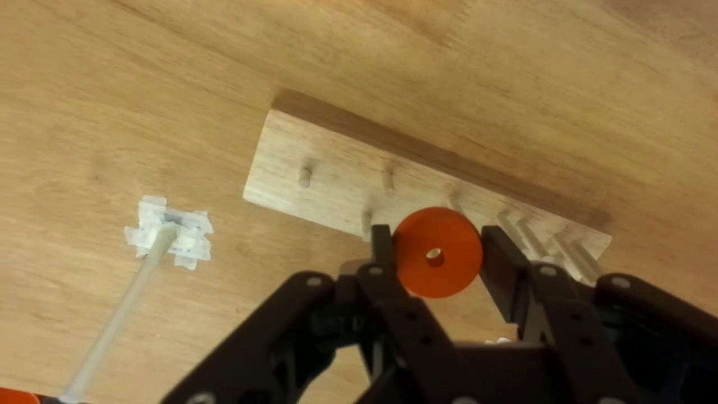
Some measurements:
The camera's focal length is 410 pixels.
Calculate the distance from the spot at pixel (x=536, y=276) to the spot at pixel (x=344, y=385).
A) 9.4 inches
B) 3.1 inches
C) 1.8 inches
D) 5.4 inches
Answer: A)
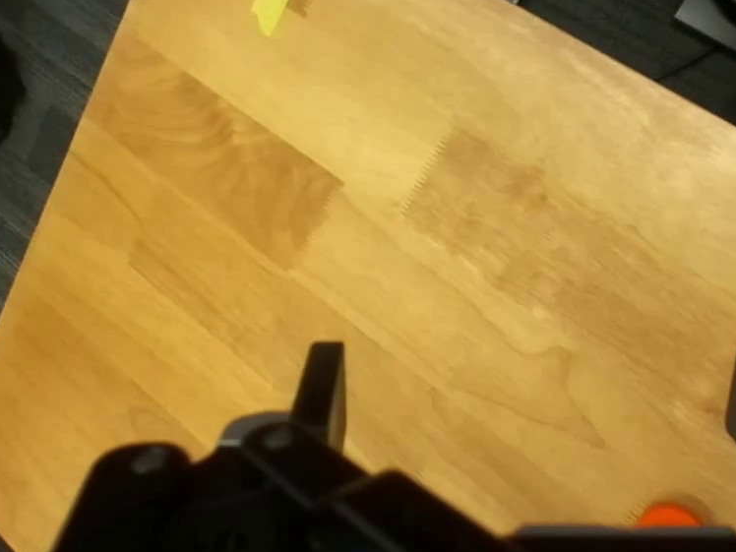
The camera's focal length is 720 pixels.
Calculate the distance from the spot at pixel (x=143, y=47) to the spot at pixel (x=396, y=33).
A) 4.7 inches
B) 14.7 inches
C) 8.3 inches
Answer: C)
